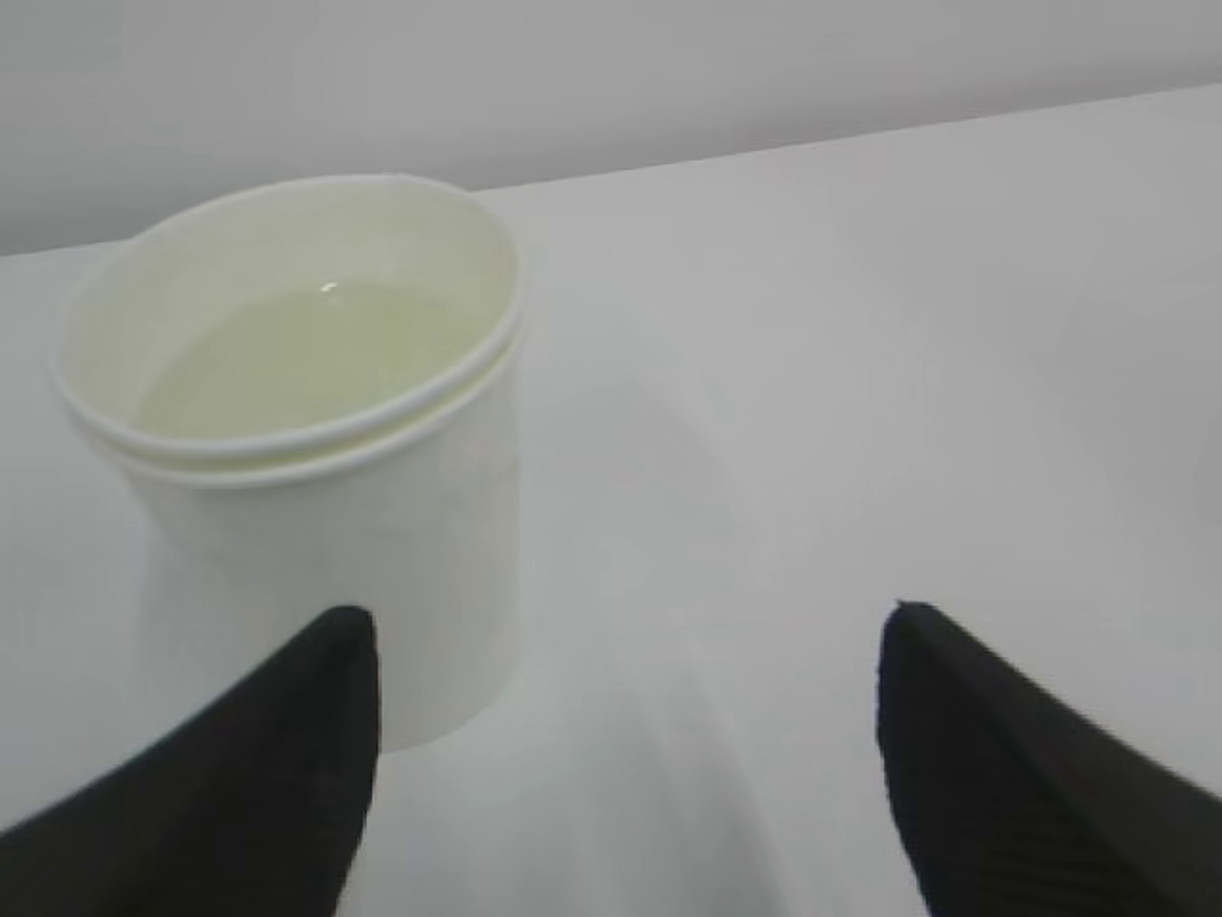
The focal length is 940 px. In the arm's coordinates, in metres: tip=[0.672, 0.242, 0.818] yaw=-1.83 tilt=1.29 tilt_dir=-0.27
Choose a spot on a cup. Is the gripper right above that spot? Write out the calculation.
Cup: at (379, 507)
Going straight down, the gripper lands at: (619, 895)
Gap right in the picture ≈ -0.035 m
Gap up in the picture ≈ 0.020 m
Picture right, in the arm's axes = (cos(yaw), sin(yaw)) = (cos(-1.83), sin(-1.83)) = (-0.256, -0.967)
Picture up, in the arm's axes = (-sin(yaw), cos(yaw)) = (0.967, -0.256)
Move = gap right × picture right + gap up × picture up = -0.035 × (-0.256, -0.967) + 0.020 × (0.967, -0.256) = (0.028, 0.029) m
New position = tip + move = (0.672, 0.242) + (0.028, 0.029) = (0.700, 0.271) m
Distance to move = √(0.028² + 0.029²) = 0.040 m
Lined up (within 0.02 m)? 0.040 ≥ 0.02, so no
